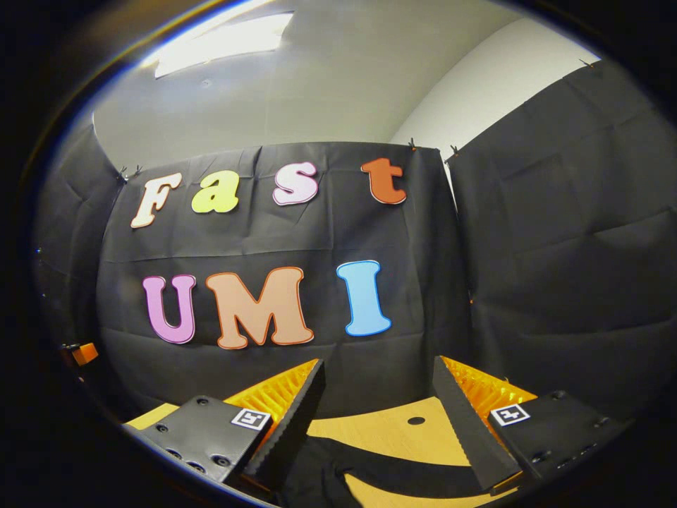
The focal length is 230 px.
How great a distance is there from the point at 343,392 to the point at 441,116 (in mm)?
1458

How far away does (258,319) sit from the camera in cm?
72.0

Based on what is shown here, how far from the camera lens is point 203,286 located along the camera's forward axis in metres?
0.736

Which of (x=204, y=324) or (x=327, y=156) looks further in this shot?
(x=327, y=156)

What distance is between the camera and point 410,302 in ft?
2.502

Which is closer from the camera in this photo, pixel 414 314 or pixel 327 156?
pixel 414 314

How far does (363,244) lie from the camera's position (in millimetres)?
823

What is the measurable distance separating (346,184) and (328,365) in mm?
755

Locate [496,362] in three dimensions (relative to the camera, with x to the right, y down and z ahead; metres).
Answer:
(0.621, 0.482, 0.675)

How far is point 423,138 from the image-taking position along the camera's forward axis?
1.073m

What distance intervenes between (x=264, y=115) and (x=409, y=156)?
85.4 cm

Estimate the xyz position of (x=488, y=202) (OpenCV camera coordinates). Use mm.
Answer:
(558, -240, 737)

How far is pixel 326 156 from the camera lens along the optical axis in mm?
925

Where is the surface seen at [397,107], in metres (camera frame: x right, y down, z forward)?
(0.308, -1.019, 1.116)

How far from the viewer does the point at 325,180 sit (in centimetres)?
88.8

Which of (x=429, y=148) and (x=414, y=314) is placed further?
(x=429, y=148)

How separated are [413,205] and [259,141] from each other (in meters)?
1.065

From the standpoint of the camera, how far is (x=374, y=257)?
0.813 m

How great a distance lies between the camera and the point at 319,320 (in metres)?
0.736

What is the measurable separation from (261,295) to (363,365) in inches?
17.14

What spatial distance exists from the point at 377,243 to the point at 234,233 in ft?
1.752
